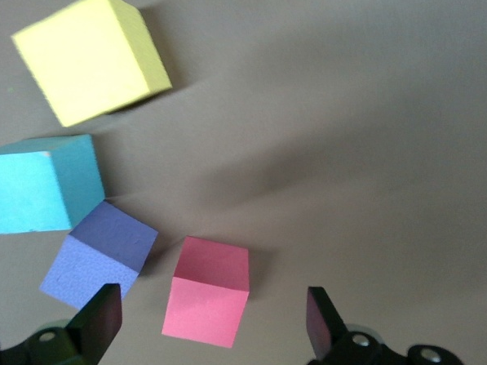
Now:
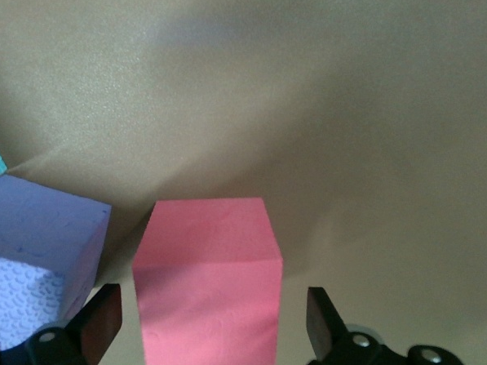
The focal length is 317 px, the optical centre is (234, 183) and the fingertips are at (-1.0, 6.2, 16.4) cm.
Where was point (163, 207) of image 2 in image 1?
[190, 242]
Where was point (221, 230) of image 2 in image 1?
[221, 266]
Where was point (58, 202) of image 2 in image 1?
[131, 225]
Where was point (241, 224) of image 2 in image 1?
[232, 265]
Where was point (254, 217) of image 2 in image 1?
[241, 262]
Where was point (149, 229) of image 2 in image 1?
[181, 256]
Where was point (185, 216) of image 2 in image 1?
[202, 252]
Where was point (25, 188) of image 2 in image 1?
[114, 212]
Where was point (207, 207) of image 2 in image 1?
[216, 248]
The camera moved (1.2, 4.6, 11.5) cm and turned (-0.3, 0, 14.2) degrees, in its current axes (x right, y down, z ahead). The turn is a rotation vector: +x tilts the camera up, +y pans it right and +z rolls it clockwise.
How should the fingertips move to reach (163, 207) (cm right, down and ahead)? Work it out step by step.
Match in image 1: (190, 242)
Lens distortion: small
Corrected for the turn = (190, 242) rotated by (0.3, 0, -14.2) degrees = (206, 249)
Parallax in x = 206 - 163 = 43 px
Pixels from centre = 206 - 234 = -28 px
Depth = (focal length × move right - pixels from centre × move ahead) / parallax = (317 × 1.2 - (-28) × 11.5) / 43 = (380.4 - (-322)) / 43 = 702.4 / 43 = 16.3 cm
Right of the camera = (x - centre x) × depth / focal length = (163 - 234) × 16.3 / 317 = -3.7 cm
Down from the camera = (y - centre y) × depth / focal length = (207 - 183) × 16.3 / 317 = 1.2 cm
From the fingertips = (right, down, depth) - fingertips = (-3.7, 1.2, 16.3) - (-1.0, 6.2, 16.4) = (-2.7, -5.0, -0.1) cm
Between the fingers? no
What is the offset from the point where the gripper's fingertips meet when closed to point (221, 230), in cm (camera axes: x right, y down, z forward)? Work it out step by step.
Match in image 1: (221, 266)
Lens distortion: small
Corrected for the turn = (221, 266) rotated by (0.3, 0, -14.2) degrees = (242, 265)
Parallax in y = 265 - 230 = 35 px
Pixels from centre = 265 - 183 = 82 px
Depth = (focal length × move down - pixels from centre × move ahead) / parallax = (317 × 4.6 - 82 × 11.5) / 35 = (1458.2 - 943) / 35 = 515.2 / 35 = 14.7 cm
Right of the camera = (x - centre x) × depth / focal length = (221 - 234) × 14.7 / 317 = -0.6 cm
Down from the camera = (y - centre y) × depth / focal length = (230 - 183) × 14.7 / 317 = 2.2 cm
From the fingertips = (right, down, depth) - fingertips = (-0.6, 2.2, 14.7) - (-1.0, 6.2, 16.4) = (0.4, -4.0, -1.7) cm
Between the fingers? no
